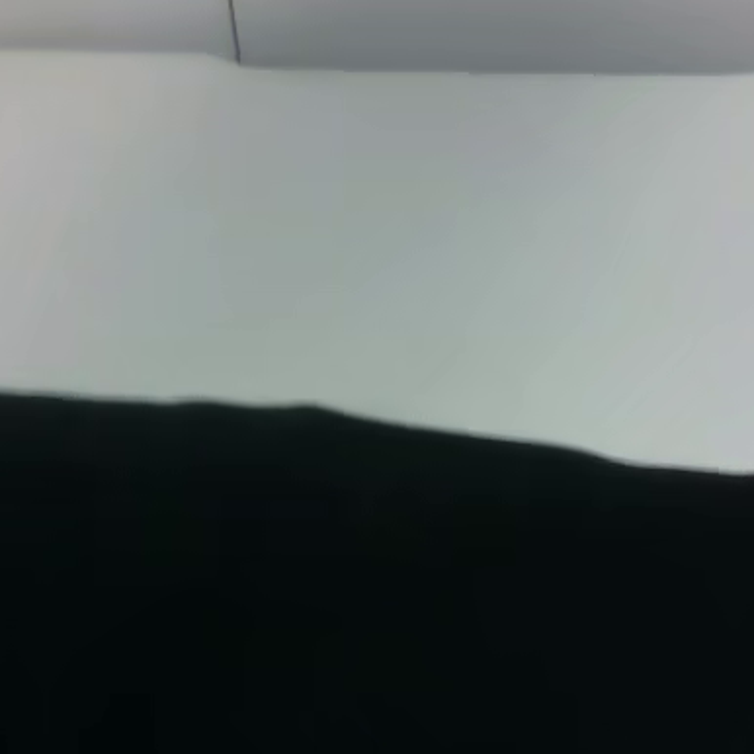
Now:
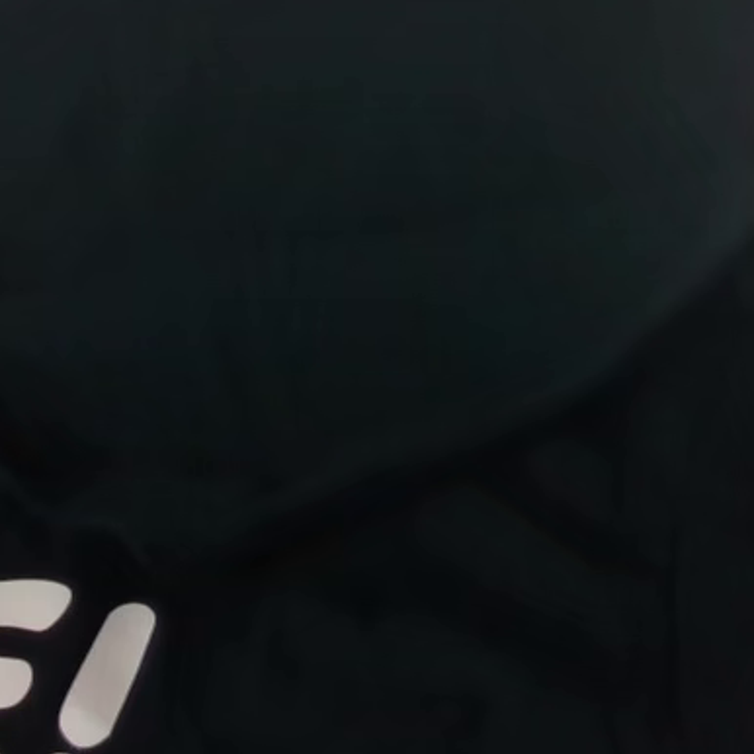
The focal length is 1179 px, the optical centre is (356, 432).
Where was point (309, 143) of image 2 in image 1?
out of view
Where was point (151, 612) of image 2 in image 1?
out of view
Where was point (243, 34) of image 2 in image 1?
[189, 660]
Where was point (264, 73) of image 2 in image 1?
[207, 710]
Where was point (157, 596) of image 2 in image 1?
out of view
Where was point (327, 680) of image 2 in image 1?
out of view
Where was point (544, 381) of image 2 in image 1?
out of view
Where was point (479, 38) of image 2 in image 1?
[428, 725]
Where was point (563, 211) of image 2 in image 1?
out of view
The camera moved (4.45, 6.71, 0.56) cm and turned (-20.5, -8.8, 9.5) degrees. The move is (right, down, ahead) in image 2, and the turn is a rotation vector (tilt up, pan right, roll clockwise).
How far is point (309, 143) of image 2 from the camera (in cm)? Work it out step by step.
In image 1: out of view, so can't triangulate
Estimated depth ≈ 35.3 cm
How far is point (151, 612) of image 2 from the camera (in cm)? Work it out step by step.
In image 1: out of view, so can't triangulate
Estimated depth ≈ 28.6 cm
